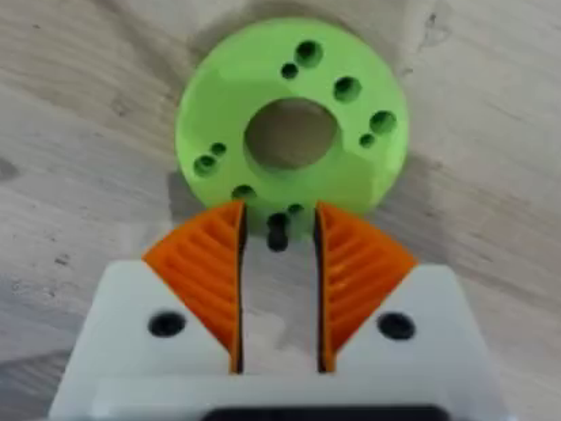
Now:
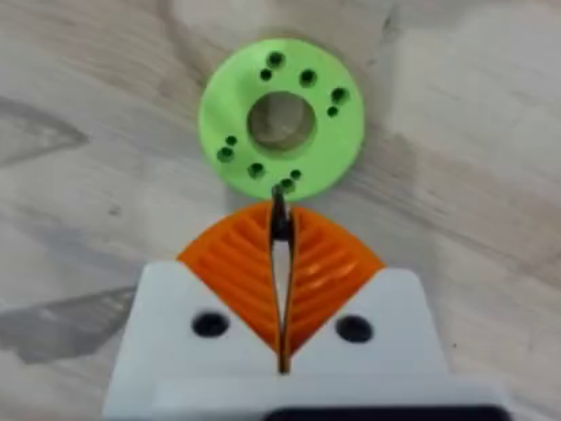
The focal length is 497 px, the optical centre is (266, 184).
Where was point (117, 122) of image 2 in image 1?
[57, 150]
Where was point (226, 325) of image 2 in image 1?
on the gripper
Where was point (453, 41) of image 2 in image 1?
[522, 42]
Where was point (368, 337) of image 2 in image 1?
on the gripper
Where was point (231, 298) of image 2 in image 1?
on the gripper
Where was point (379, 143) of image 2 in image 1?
[412, 173]
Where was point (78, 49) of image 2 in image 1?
out of view
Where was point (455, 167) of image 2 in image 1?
[509, 205]
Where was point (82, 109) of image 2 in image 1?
[6, 132]
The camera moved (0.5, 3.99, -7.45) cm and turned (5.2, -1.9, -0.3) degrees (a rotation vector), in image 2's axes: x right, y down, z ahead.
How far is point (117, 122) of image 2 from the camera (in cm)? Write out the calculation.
Same point in image 1: (57, 150)
Lens distortion: small
Corrected for the turn = (57, 150) rotated by (-5.2, 1.9, 0.3) degrees = (77, 194)
Shift in y = 194 - 122 = 72 px
Pixels from centre = 194 - 184 = 10 px
Depth = (focal length * move down - pixels from centre * move ahead) / shift = (497 * 3.99 - 10 * (-7.45)) / 72 = (1983.03 - (-74.5)) / 72 = 2057.53 / 72 = 28.6 cm
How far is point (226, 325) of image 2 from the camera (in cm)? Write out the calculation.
Same point in image 1: it moves with the camera, so can't triangulate
Depth: about 11.7 cm
